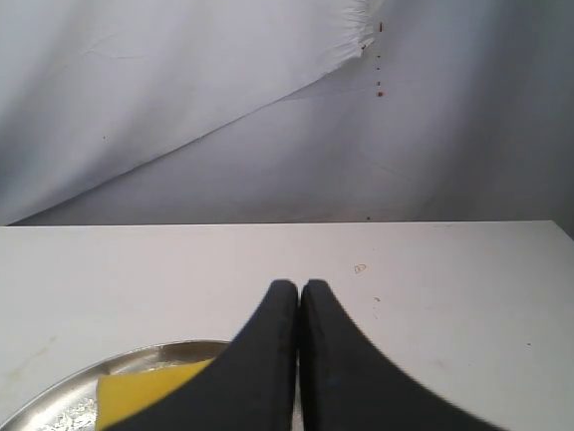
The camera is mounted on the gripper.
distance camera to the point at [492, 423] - 37.7 cm
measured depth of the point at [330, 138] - 87.7 cm
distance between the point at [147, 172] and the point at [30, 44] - 26.8 cm
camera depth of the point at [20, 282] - 59.5 cm
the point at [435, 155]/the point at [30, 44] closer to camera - the point at [30, 44]
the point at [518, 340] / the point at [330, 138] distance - 50.5 cm
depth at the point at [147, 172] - 89.4 cm
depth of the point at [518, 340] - 46.5 cm
